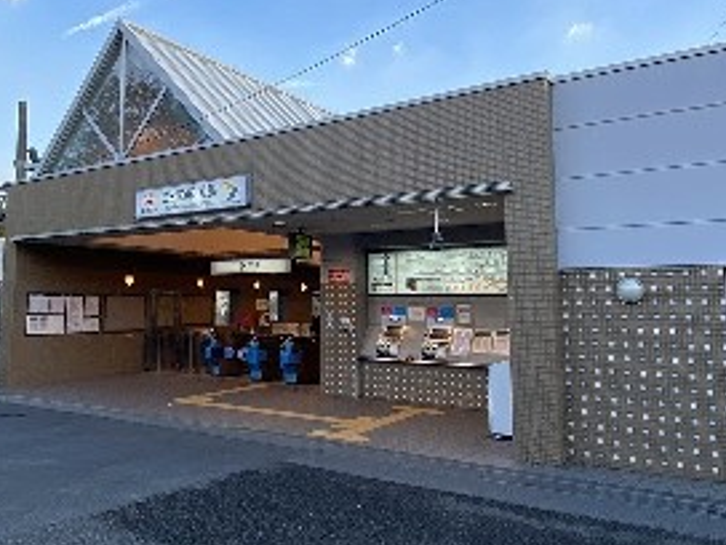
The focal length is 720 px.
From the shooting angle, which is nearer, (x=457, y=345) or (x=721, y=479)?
(x=721, y=479)

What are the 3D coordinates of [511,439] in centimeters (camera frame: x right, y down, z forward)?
(196, 225, 1014)

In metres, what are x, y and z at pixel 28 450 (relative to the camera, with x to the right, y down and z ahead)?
(-4.38, 2.30, 9.06)

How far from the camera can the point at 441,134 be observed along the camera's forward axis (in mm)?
9830

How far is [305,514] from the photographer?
6607mm

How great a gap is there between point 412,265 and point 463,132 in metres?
4.70

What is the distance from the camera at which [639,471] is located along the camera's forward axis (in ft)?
28.0

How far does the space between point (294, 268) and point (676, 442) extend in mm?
11460

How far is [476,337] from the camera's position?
13218 millimetres

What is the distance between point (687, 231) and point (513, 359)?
2.47 m

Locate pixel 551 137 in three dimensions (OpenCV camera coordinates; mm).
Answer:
(2292, -1693, 9090)

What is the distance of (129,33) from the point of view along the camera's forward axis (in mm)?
14823

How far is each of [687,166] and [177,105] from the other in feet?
31.2

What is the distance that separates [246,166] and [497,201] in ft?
13.5

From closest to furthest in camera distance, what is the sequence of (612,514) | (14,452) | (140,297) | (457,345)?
(612,514), (14,452), (457,345), (140,297)

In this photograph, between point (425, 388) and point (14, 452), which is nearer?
point (14, 452)

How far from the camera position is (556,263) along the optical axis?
355 inches

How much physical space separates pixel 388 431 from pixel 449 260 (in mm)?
4023

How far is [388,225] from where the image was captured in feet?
44.0

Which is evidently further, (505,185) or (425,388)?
(425,388)

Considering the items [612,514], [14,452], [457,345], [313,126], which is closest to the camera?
[612,514]

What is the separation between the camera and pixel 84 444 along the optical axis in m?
9.51

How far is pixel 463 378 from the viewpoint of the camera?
1324cm
